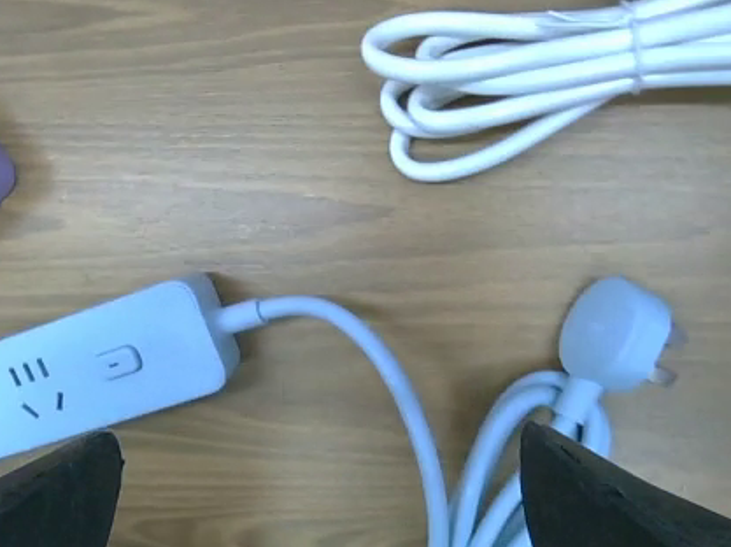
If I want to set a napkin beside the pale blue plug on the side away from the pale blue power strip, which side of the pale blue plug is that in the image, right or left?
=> right
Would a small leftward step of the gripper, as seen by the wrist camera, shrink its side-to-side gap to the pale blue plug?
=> no
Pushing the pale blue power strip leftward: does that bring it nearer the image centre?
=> no
